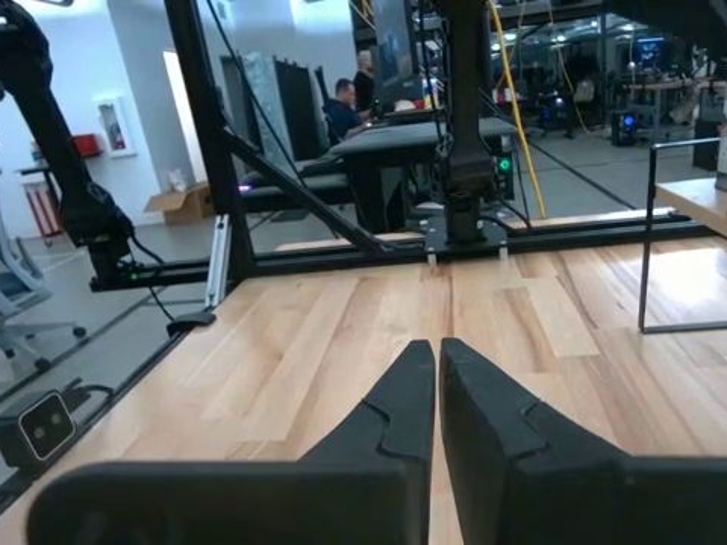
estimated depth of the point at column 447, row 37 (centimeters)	61.5
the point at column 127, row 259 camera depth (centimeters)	87.6
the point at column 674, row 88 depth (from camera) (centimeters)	450.2
